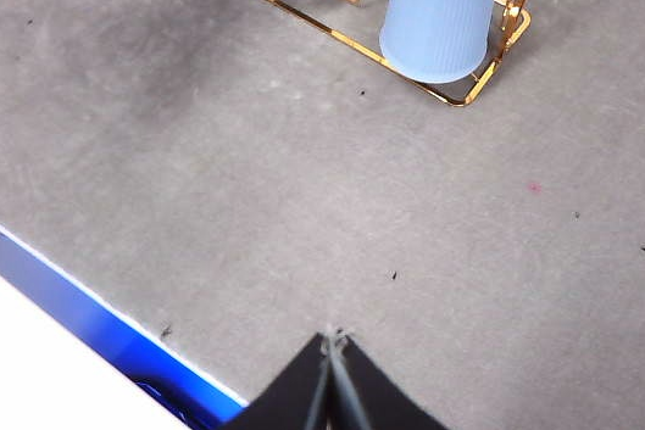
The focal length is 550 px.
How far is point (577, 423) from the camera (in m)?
0.353
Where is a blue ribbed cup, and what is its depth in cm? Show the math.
Position in the image: (439, 15)
Opposite edges: (390, 5), (490, 19)
Size in pixels = √((490 - 390)² + (19 - 5)²) = 101 px
Physical size ≈ 7.0 cm
Distance = focal length · physical size / size in pixels = 550 · 7.0 / 101 = 38.1 cm
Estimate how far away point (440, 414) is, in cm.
35.4
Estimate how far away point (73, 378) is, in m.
0.359
